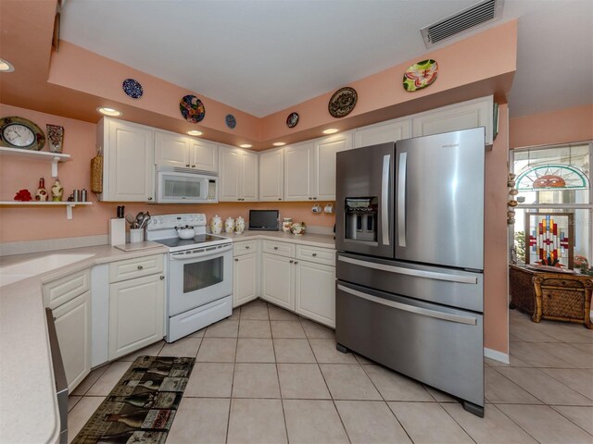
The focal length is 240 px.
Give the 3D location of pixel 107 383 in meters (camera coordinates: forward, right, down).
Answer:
(1.78, -1.42, 1.21)

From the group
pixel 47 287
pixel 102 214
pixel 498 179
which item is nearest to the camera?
pixel 47 287

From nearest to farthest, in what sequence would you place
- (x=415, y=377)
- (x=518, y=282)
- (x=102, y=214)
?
1. (x=415, y=377)
2. (x=102, y=214)
3. (x=518, y=282)

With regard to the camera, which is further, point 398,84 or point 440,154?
point 398,84

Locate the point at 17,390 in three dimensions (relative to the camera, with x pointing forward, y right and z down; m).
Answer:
(0.51, -0.60, 0.36)

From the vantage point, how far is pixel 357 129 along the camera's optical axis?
2.56 meters

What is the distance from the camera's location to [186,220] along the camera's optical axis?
2996mm

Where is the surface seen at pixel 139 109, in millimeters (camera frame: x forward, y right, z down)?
(2094, -1380, -990)

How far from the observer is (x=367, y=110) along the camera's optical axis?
218cm

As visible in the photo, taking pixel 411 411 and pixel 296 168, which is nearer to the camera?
pixel 411 411

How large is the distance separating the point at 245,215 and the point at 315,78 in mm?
2251

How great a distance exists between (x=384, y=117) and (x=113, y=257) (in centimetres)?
270

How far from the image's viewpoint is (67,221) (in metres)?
2.27

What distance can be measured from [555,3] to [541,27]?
216 millimetres

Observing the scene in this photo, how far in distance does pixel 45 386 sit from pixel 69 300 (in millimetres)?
1465

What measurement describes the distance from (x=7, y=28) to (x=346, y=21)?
1.89 meters

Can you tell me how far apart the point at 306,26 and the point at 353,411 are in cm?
261

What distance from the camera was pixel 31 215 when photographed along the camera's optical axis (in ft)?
6.83

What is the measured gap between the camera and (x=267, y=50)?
1.86 m

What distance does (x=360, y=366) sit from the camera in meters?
2.02

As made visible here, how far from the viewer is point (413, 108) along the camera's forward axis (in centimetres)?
209

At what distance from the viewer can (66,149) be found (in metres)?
2.26

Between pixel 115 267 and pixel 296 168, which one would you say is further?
pixel 296 168
